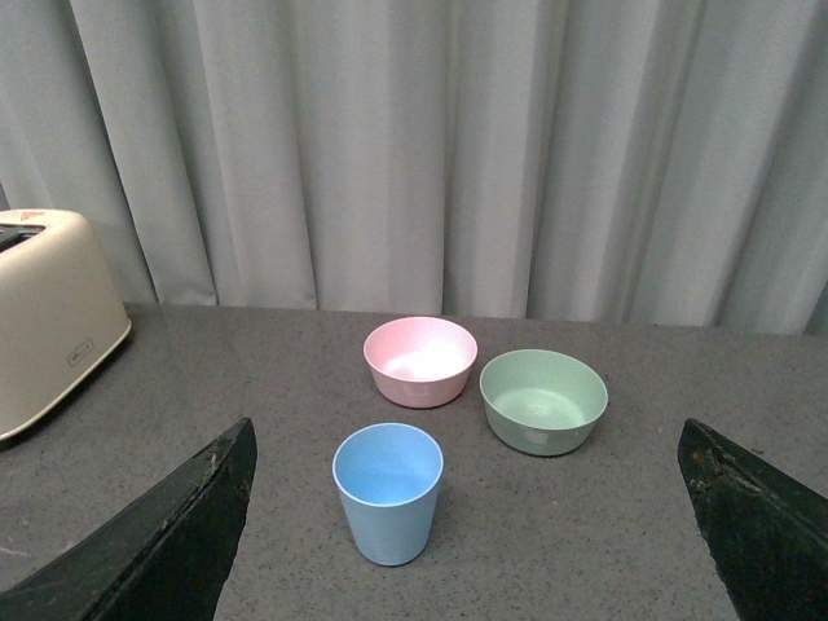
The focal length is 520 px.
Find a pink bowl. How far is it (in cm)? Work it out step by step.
Location: (419, 361)
Edges: (368, 362), (471, 362)
Apparent size = 471 - 368 = 103 px
True size ~ 11.3 cm
Distance from the camera = focal length * true size / apparent size = 520 * 11.3 / 103 = 57.0 cm
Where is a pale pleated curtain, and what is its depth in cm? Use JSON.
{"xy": [387, 141], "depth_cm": 56.7}
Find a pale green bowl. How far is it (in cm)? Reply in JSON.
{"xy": [544, 397], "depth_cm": 54.0}
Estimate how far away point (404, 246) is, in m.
0.637
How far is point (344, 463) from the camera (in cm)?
37.5
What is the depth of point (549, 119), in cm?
58.9
